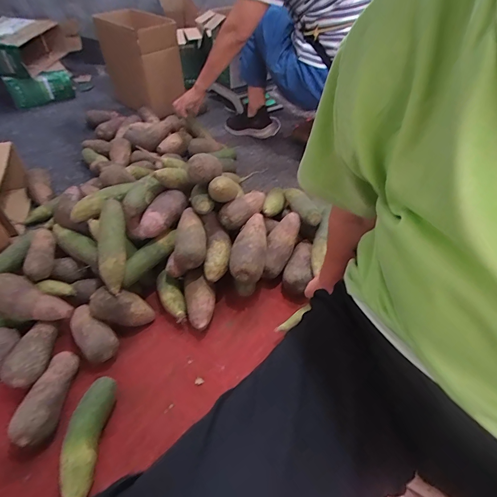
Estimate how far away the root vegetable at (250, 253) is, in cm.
77.3
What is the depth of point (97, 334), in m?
0.678
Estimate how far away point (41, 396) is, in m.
0.590
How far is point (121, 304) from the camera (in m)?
0.697
